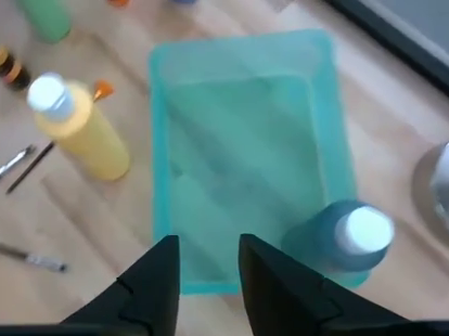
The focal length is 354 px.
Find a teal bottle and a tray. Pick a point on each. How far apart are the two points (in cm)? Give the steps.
Teal bottle: at (340, 238), depth ≈ 22.3 cm
Tray: at (245, 141), depth ≈ 40.5 cm
Gap in the image plane ≈ 9.3 cm
Depth gap = 40.5 - 22.3 = 18.2 cm
Total distance = √(gap in the image plane² + depth gap²) = √(9.3² + 18.2²) = 20.4 cm
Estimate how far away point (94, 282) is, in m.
0.383
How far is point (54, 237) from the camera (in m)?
0.398
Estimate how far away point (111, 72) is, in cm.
44.1
